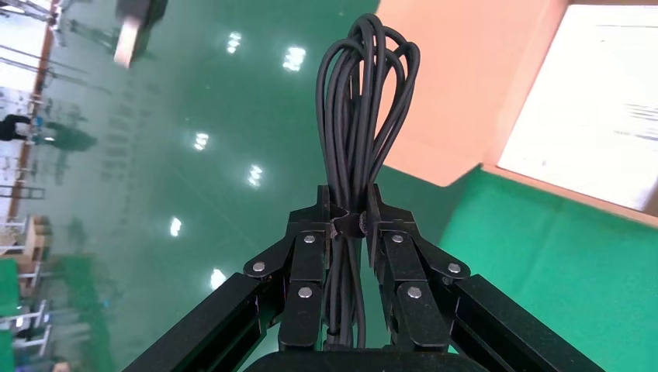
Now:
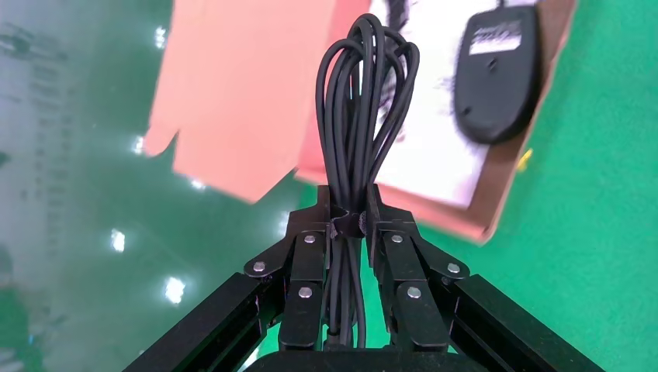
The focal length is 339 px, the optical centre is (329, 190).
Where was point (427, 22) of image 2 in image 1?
[632, 47]
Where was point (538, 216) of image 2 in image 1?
out of view
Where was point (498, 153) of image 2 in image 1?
out of view
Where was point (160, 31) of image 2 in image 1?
hidden
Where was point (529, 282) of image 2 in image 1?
out of view
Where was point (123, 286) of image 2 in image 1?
hidden
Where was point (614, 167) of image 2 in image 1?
out of view
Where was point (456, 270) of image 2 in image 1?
on the gripper
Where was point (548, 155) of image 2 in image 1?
out of view
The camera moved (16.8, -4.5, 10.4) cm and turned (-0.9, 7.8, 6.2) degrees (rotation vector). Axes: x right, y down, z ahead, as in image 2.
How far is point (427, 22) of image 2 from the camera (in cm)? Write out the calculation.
Same point in image 1: (632, 47)
Lens distortion: small
Corrected for the turn = (632, 47) rotated by (0.9, -7.8, -6.2) degrees = (544, 28)
Parallax in x = 544 - 427 = 117 px
Pixels from centre = 544 - 329 = 215 px
Depth = (focal length * move right - pixels from centre * move ahead) / parallax = (339 * 16.8 - 215 * 10.4) / 117 = (5695.2 - 2236) / 117 = 3459.2 / 117 = 29.6 cm
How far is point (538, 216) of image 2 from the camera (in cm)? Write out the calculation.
Same point in image 1: out of view, so can't triangulate
Estimated depth ~ 24.9 cm
